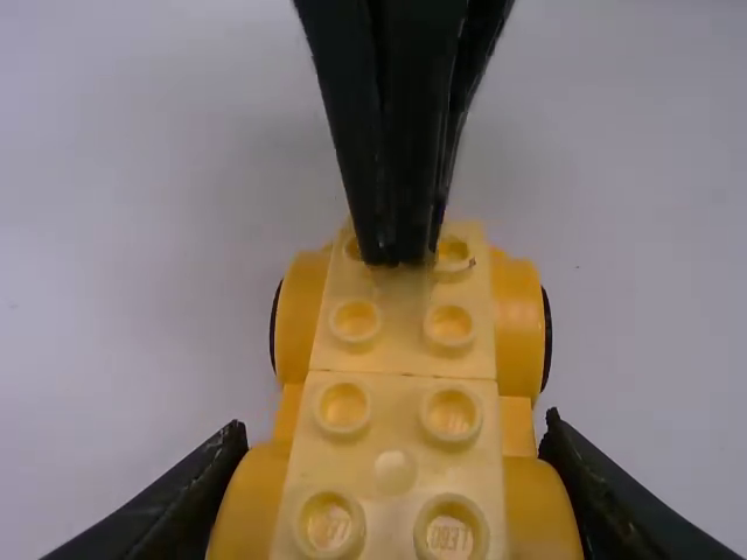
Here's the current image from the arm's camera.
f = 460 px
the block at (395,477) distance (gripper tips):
30mm.
